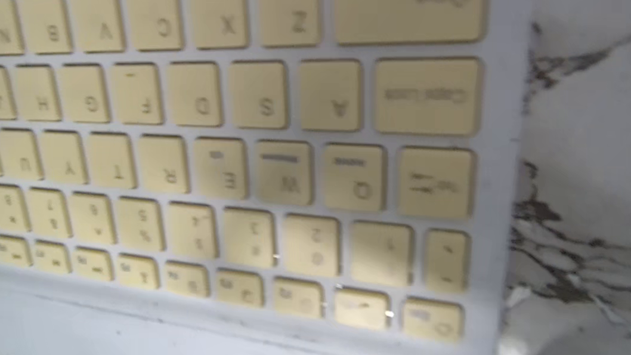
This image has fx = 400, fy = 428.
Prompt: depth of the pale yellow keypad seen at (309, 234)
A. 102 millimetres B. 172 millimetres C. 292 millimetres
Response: A.

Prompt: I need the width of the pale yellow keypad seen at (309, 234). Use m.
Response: 0.015 metres

